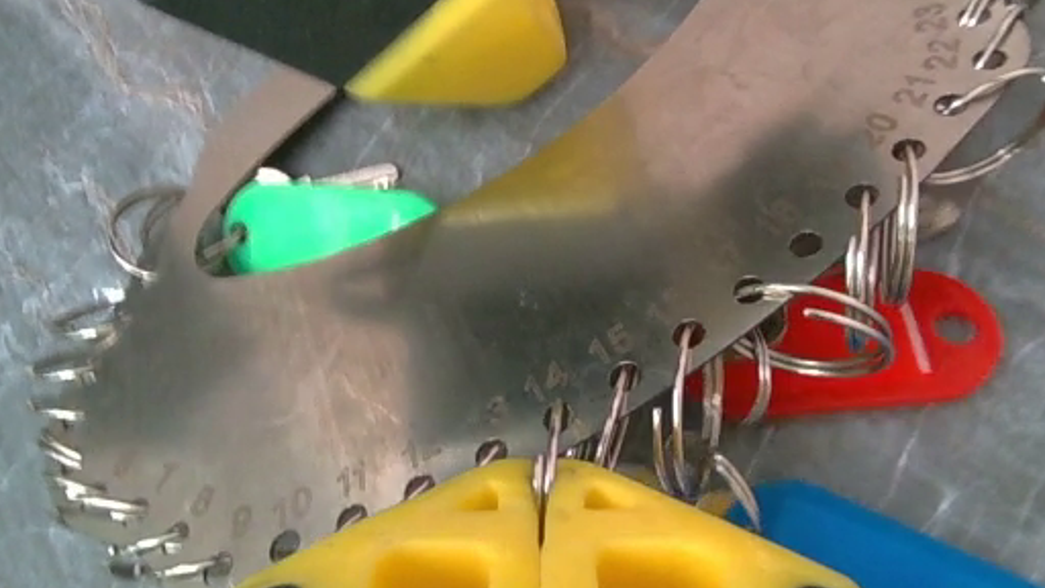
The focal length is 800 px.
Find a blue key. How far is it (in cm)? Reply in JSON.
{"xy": [907, 584], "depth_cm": 10.3}
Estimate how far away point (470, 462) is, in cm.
10.4
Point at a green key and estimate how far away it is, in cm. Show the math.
Pixel: (305, 221)
Endpoints: (223, 228), (420, 195)
Span in pixels = √((420 - 223)² + (228 - 195)²) = 200 px
True span ≈ 3.9 cm
Depth = focal length · true span / span in pixels = 800 · 3.9 / 200 = 15.6 cm
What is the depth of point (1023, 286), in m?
0.125
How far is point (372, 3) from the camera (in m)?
0.120
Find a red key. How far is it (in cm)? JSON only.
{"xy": [917, 329], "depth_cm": 11.9}
